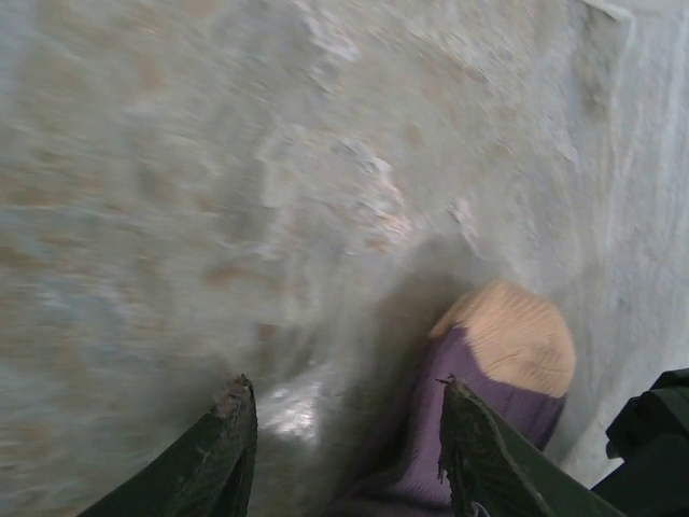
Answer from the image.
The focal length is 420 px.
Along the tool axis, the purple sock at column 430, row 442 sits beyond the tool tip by 0.011 metres.
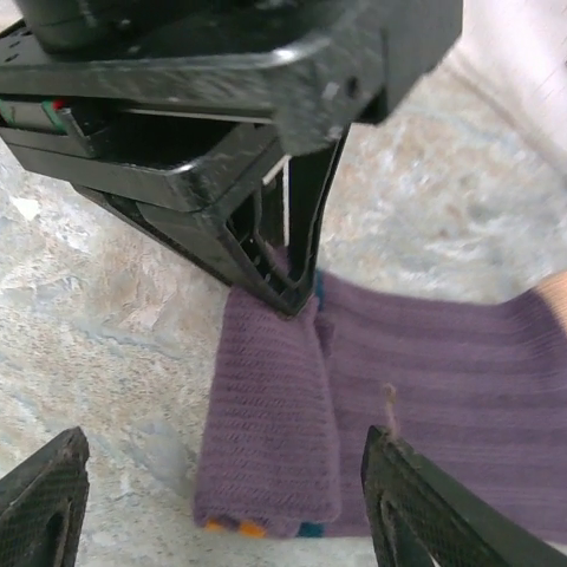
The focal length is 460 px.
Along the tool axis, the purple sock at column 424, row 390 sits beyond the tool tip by 0.072 metres.
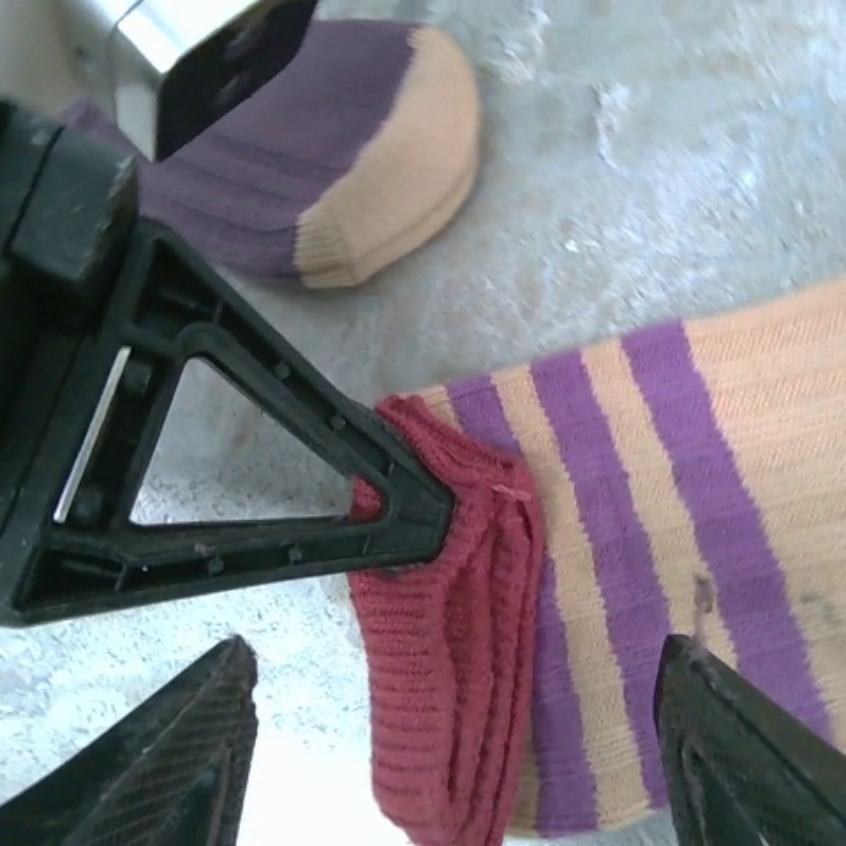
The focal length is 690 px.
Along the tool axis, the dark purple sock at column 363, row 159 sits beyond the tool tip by 0.106 metres.
